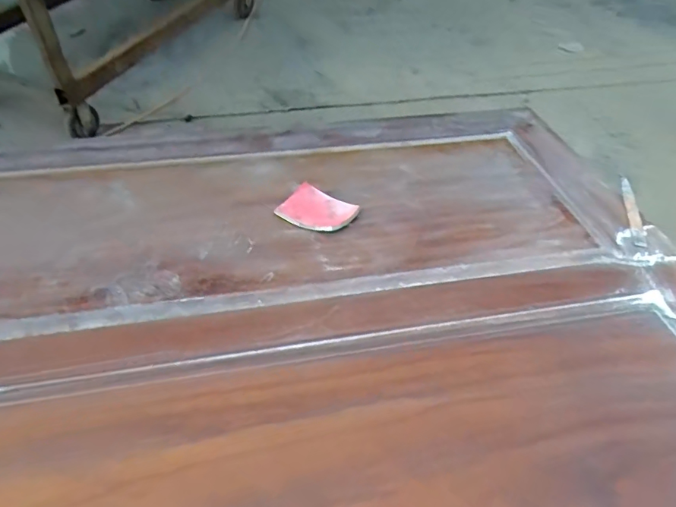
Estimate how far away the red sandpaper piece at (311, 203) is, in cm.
67.3
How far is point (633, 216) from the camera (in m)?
0.689
